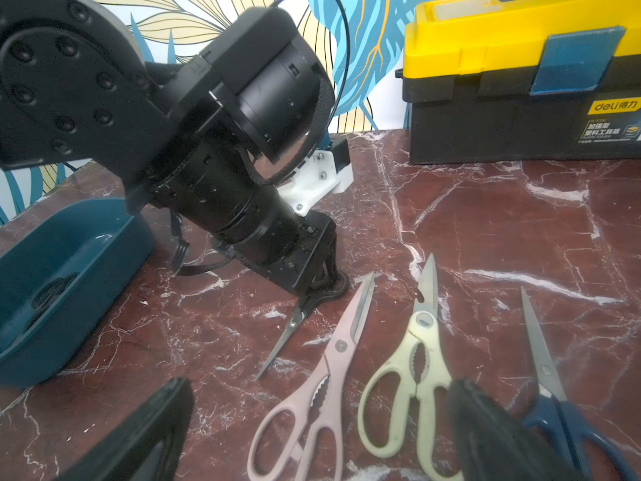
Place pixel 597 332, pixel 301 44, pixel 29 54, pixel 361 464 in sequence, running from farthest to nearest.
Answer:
pixel 597 332
pixel 361 464
pixel 301 44
pixel 29 54

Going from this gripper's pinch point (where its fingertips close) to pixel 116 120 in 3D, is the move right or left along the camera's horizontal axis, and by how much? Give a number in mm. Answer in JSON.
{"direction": "left", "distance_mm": 90}

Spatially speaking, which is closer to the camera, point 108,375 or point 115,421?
point 115,421

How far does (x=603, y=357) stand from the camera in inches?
8.99

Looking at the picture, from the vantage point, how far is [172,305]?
339mm

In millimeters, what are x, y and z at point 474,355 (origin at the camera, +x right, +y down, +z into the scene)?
(138, 96, 246)

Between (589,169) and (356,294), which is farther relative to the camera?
(589,169)

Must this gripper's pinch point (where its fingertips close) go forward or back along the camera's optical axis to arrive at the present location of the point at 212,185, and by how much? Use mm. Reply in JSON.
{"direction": "forward", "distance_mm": 69}

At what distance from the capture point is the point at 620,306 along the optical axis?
0.253m

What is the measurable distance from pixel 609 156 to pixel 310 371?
1.566 feet

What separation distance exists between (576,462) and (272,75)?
11.80 inches

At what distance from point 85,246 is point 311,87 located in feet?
1.580

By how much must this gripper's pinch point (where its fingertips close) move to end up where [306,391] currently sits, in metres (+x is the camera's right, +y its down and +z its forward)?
(-0.012, 0.076, 0.146)

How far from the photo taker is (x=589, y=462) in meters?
0.182

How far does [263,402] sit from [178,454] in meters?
0.176

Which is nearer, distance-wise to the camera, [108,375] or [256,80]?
[256,80]

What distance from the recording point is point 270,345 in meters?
0.283

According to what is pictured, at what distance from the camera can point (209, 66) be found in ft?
0.454

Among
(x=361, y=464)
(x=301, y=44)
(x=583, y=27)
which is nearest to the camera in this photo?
(x=301, y=44)

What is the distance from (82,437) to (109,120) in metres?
0.290

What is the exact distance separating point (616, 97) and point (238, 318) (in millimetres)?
506

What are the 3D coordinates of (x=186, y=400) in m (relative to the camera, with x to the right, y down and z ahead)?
(-0.047, 0.052, 0.093)

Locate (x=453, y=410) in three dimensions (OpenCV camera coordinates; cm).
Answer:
(4.5, 5.3, 9.3)

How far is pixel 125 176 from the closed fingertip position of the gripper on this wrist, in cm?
12.9

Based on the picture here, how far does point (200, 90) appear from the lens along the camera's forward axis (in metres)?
0.139

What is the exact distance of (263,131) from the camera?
160 mm

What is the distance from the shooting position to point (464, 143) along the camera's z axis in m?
0.402
